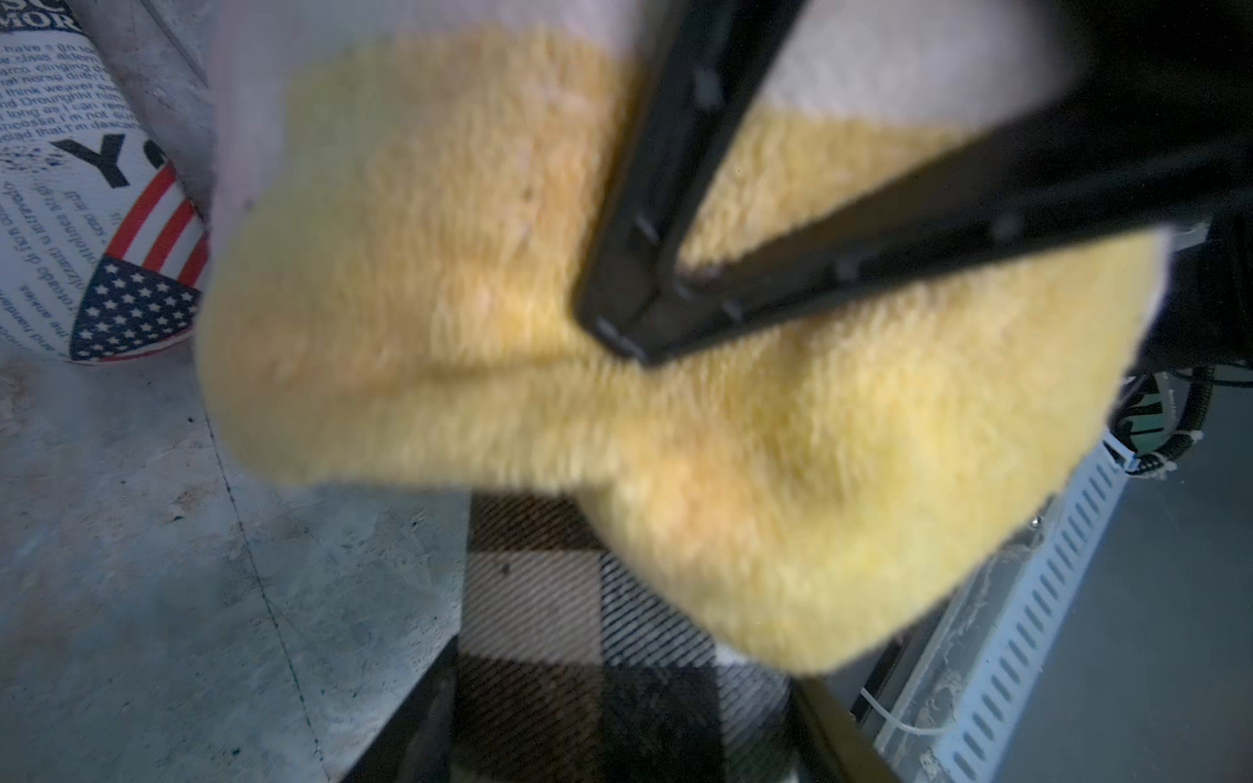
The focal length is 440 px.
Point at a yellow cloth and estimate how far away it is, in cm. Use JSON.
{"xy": [803, 474], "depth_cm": 5.3}
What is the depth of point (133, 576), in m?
0.153
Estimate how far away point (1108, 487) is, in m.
0.270
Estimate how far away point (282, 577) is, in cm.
16.4
